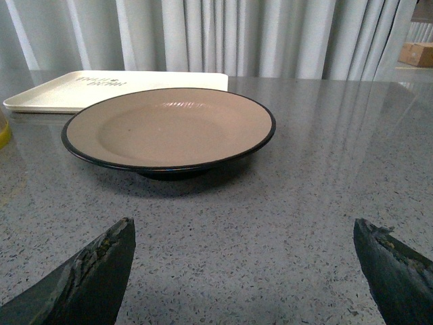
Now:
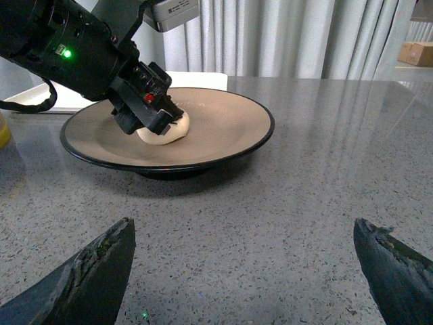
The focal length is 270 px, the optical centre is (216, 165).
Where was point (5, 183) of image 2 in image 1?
[7, 183]
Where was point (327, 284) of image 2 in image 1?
[329, 284]
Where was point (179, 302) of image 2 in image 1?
[181, 303]
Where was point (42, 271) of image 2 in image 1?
[44, 271]
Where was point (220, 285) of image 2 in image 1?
[221, 285]
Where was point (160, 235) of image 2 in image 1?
[162, 236]
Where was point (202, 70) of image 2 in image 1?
[203, 70]
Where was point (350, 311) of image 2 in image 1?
[352, 311]
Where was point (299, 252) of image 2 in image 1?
[300, 252]
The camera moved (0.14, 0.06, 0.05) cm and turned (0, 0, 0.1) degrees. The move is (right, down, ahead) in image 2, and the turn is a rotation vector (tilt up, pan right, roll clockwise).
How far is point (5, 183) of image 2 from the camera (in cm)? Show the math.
In image 1: (7, 183)
Lens distortion: small
Without the rotation = (7, 183) rotated by (0, 0, -0.1) degrees = (7, 183)
Parallax in x = 7 − 5 = 2 px, too small to triangulate
Depth ≈ 27.3 cm
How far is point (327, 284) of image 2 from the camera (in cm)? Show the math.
In image 1: (329, 284)
Lens distortion: small
Without the rotation = (329, 284) rotated by (0, 0, -0.1) degrees = (329, 284)
Parallax in x = 329 − 327 = 2 px, too small to triangulate
Depth ≈ 17.5 cm
